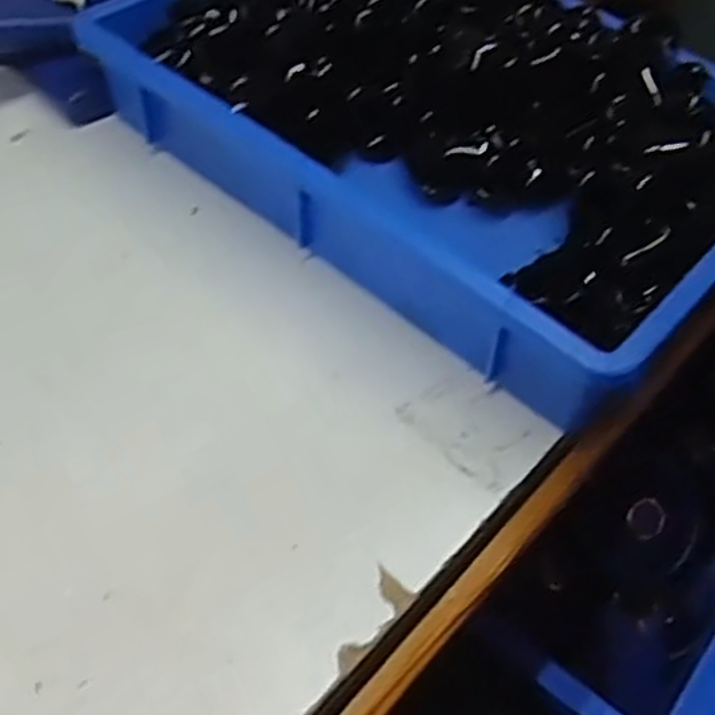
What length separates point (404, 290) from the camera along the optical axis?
512 millimetres

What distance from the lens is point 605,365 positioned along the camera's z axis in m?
0.42

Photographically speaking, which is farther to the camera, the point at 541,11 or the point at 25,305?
the point at 541,11

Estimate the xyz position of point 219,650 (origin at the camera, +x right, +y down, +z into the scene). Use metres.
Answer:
(-0.062, 0.131, 0.412)

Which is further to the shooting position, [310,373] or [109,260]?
[109,260]

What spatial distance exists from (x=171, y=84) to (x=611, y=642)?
18.72 inches

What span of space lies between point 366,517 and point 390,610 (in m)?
0.05

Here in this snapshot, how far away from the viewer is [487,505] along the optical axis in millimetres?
459

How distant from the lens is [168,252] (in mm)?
571

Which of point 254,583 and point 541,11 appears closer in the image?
point 254,583

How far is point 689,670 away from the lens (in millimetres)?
624

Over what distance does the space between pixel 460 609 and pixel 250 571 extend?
105 millimetres

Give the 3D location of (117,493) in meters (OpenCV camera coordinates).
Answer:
(-0.120, 0.068, 0.459)

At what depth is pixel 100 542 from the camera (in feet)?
1.45

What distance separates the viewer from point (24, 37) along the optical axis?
62.9 centimetres

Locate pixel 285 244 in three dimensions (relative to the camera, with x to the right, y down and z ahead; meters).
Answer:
(-0.046, -0.072, 0.569)

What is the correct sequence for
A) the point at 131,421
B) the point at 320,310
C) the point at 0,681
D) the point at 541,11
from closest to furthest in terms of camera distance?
the point at 0,681 < the point at 131,421 < the point at 320,310 < the point at 541,11

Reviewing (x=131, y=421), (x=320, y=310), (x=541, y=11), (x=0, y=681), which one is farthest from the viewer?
(x=541, y=11)

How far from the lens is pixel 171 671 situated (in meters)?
0.41

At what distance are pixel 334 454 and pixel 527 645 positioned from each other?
221 mm

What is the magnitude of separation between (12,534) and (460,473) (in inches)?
8.71

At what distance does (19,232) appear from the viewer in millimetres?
602

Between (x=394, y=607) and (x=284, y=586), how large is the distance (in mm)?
53
